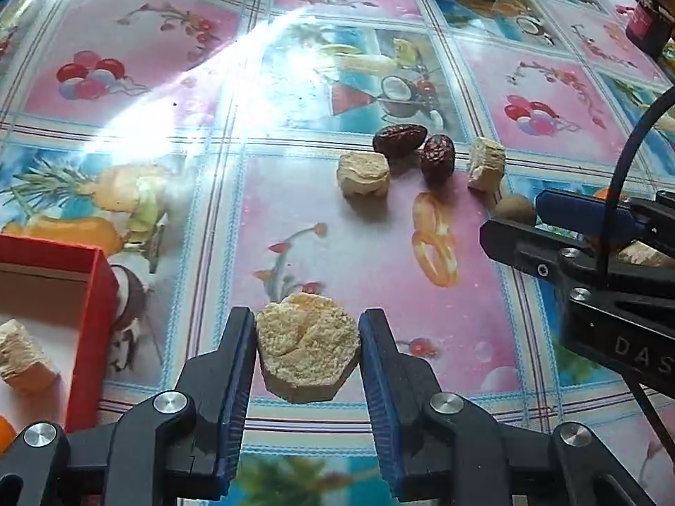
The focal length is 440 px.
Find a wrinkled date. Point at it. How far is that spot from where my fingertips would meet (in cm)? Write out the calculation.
Where the fingertips would meet: pixel (304, 333), depth ≈ 13.1 cm
Wrinkled date: pixel (437, 154), depth ≈ 21.8 cm
Forward = object depth - fingertip depth = 21.8 - 13.1 = 8.7 cm
Right of the fingertips ≈ 6.9 cm
Down from the fingertips ≈ -6.9 cm
Distance = √(forward² + right² + down²) = √(8.7² + 6.9² + (-6.9)²) = 13.1 cm
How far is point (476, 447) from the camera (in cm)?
6.6
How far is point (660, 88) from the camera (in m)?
0.334
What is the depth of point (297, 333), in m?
0.111
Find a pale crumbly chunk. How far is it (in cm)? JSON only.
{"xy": [308, 339], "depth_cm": 11.0}
